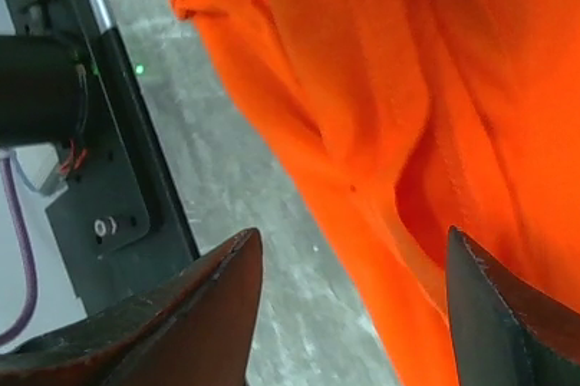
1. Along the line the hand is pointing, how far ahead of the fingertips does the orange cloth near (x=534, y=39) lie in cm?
~6.6 cm
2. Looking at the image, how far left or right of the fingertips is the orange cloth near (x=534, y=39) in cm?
Right 5.7 cm
